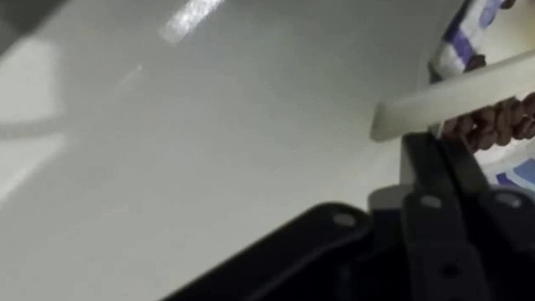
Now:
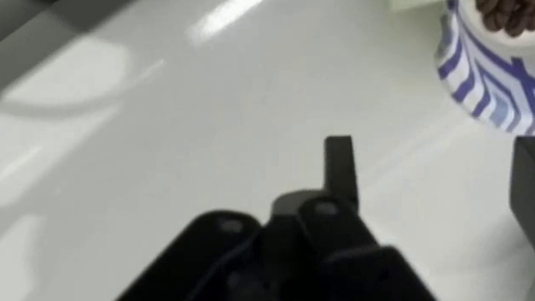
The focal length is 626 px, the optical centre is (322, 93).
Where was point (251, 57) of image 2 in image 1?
[198, 67]
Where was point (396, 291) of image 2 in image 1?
on the gripper
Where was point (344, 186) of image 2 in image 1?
on the gripper
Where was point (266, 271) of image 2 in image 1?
on the gripper
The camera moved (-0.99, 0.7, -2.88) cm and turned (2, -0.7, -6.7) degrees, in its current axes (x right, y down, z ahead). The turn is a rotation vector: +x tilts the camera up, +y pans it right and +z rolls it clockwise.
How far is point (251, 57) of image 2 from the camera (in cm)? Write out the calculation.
In image 1: (198, 67)
Lens distortion: small
With the camera's turn undone = (198, 67) rotated by (-2, 0.7, 6.7) degrees = (209, 75)
Shift in x = 209 - 251 = -42 px
Pixels from centre = 209 - 322 = -113 px
Depth = (focal length · move right - pixels from centre · move ahead) / shift = (626 · (-0.99) - (-113) · (-2.88)) / (-42) = (-619.74 - 325.44) / (-42) = -945.18 / (-42) = 22.5 cm
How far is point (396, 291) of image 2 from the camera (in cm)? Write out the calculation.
In image 1: it moves with the camera, so can't triangulate
Estimated depth ≈ 9.3 cm
